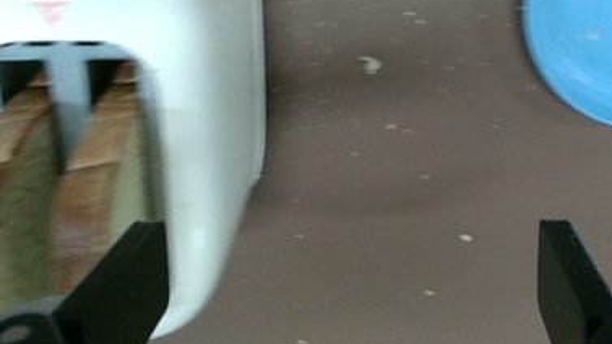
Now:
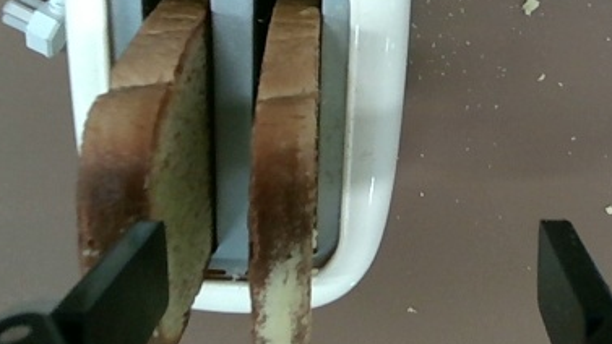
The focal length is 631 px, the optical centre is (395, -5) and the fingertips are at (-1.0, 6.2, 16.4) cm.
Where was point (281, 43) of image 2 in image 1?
[97, 124]
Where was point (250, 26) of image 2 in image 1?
[87, 110]
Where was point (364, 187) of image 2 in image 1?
[187, 232]
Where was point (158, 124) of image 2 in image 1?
out of view
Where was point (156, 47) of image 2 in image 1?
out of view
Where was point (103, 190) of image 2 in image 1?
out of view
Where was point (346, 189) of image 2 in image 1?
[171, 234]
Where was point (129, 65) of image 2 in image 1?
out of view
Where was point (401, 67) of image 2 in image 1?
[219, 131]
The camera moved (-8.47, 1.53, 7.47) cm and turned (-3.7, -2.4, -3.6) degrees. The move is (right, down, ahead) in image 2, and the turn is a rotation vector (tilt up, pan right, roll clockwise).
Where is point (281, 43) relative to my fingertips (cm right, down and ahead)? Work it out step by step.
In image 1: (97, 124)
Lens distortion: small
With the camera's turn undone = (97, 124) rotated by (3.7, 2.4, 3.6) degrees = (125, 63)
Disparity in x = 125 − 281 = -156 px
Pixels from centre = 125 − 395 = -270 px
Depth = (focal length × move right − pixels from centre × move ahead) ÷ disparity = (631 × (-8.47) − (-270) × 7.47) ÷ (-156) = (-5344.57 − (-2016.9)) ÷ (-156) = -3327.67 ÷ (-156) = 21.3 cm
Right of the camera = (x − centre x) × depth ÷ focal length = (281 − 395) × 21.3 ÷ 631 = -3.8 cm
Down from the camera = (y − centre y) × depth ÷ focal length = (43 − (-5)) × 21.3 ÷ 631 = 1.6 cm
Offset = (right, down, depth) − fingertips = (-3.8, 1.6, 21.3) − (-1.0, 6.2, 16.4) = (-2.8, -4.6, 4.9) cm
Would closing now pinch that exact spot? no
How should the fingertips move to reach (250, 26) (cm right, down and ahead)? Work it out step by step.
In image 1: (87, 110)
Lens distortion: small
With the camera's turn undone = (87, 110) rotated by (3.7, 2.4, 3.6) degrees = (116, 48)
Disparity in x = 116 − 250 = -134 px
Pixels from centre = 116 − 395 = -279 px
Depth = (focal length × move right − pixels from centre × move ahead) ÷ disparity = (631 × (-8.47) − (-279) × 7.47) ÷ (-134) = (-5344.57 − (-2084.13)) ÷ (-134) = -3260.44 ÷ (-134) = 24.3 cm
Right of the camera = (x − centre x) × depth ÷ focal length = (250 − 395) × 24.3 ÷ 631 = -5.6 cm
Down from the camera = (y − centre y) × depth ÷ focal length = (26 − (-5)) × 24.3 ÷ 631 = 1.2 cm
Offset = (right, down, depth) − fingertips = (-5.6, 1.2, 24.3) − (-1.0, 6.2, 16.4) = (-4.6, -5.0, 7.9) cm
Would closing now pinch that exact spot? no
